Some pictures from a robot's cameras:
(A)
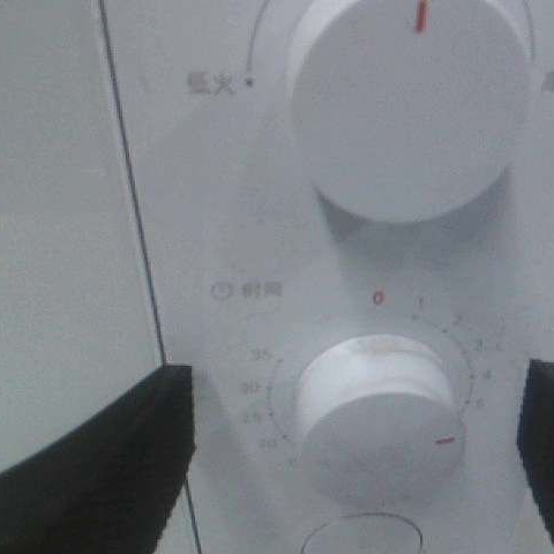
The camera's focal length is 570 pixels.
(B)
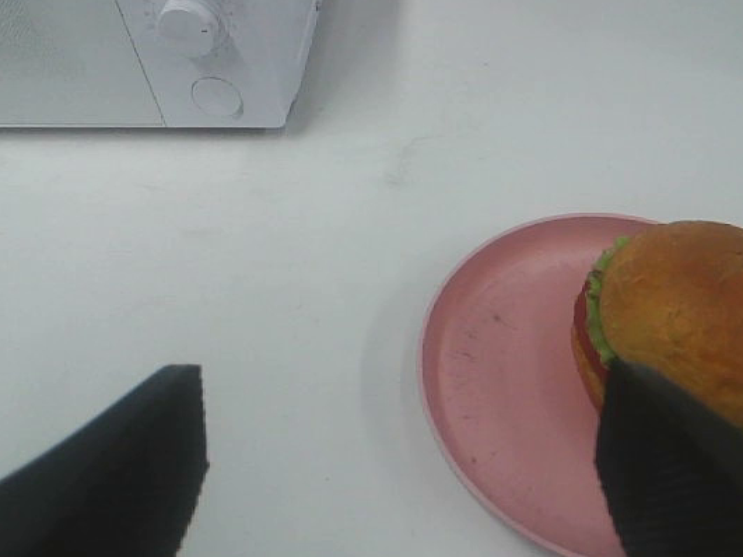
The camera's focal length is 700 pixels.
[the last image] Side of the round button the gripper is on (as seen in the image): right
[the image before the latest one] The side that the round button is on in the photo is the right.
